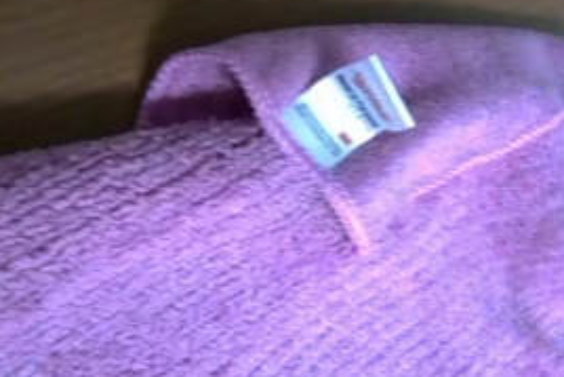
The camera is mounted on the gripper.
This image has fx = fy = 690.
Please check if the small white tag seen at 354,106's width goes beyond 0.03m. Write 1 for yes and 0 for no.
Answer: 0
depth of the cloth seen at 301,344
I need it in m. Roughly is fine. Reply in plain English.
Answer: The depth is 0.20m.
How far away does the small white tag seen at 354,106 sit from the point where this was shot, in m? Roughly is fine. Reply in plain English.
Answer: Around 0.18m.
